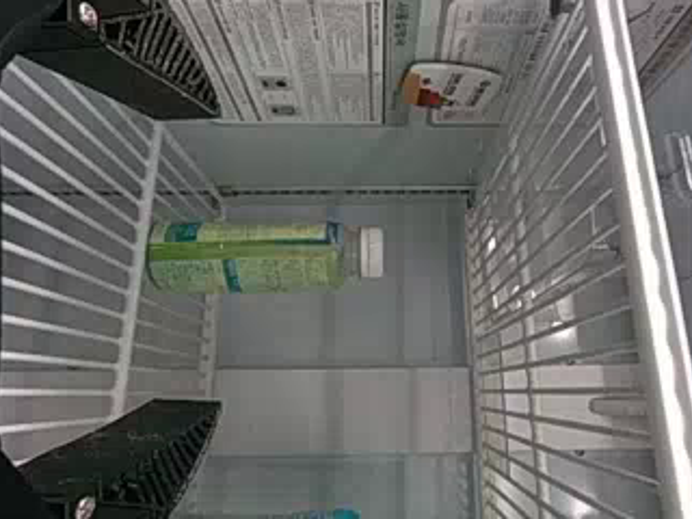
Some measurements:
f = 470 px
Query: I'd like to know the distance between the spot at [407, 293] and the spot at [308, 74]. (in centimetres) Roughly is fine. Reply in plain English.
Result: Estimated: 27 centimetres.
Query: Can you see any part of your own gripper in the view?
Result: Yes, at the left edge
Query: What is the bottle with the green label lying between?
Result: Two white wire racks
Query: quick q: the spot at [437, 81] farther from cam than the spot at [364, 210]? Yes or no?
Result: No.
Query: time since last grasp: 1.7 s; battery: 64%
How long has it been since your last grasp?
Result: It has been 1.7 seconds since my last grasp.
Query: what is distance of the point at pixel [254, 258] to the camera
(in centimetres) Roughly is fine. Reply in plain English.
Result: 36 centimetres or so.
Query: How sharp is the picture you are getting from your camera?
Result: It is somewhat soft and grainy, so the small print is hard to read.
Query: Which is at less depth: the spot at [158, 141] or the spot at [245, 418]? Reply in plain English.
Result: That would be the spot at [158, 141].
